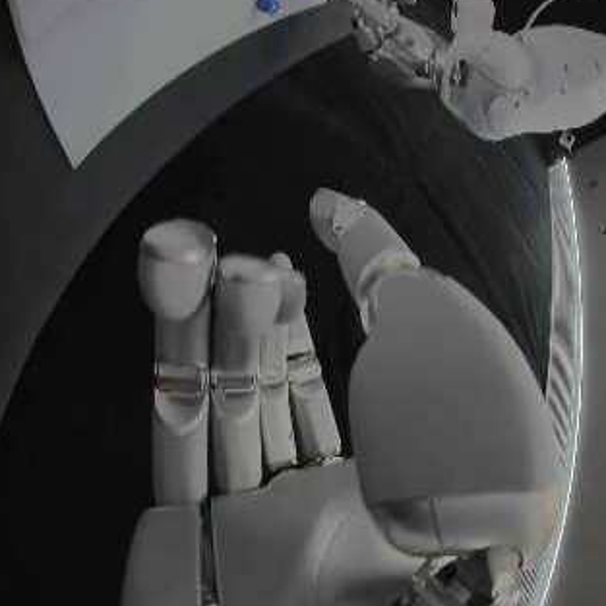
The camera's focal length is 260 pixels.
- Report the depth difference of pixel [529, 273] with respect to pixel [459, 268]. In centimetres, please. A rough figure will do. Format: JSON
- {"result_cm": 21}
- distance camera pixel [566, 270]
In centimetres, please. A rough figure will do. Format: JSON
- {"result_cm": 117}
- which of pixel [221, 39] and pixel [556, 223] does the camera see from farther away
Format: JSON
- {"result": "pixel [556, 223]"}
